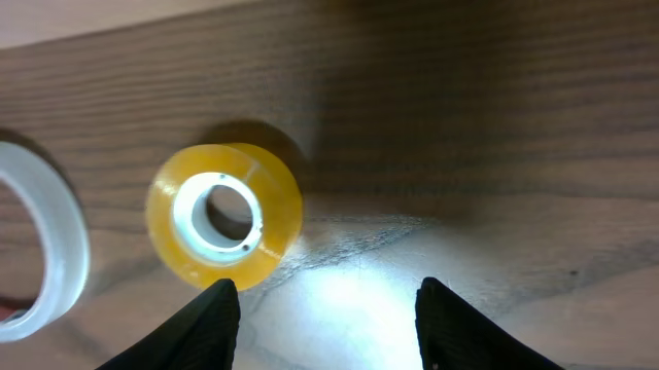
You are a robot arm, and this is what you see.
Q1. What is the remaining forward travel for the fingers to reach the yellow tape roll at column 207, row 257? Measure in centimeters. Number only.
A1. 3.0

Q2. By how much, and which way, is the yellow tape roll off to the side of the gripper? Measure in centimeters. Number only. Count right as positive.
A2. -4.5

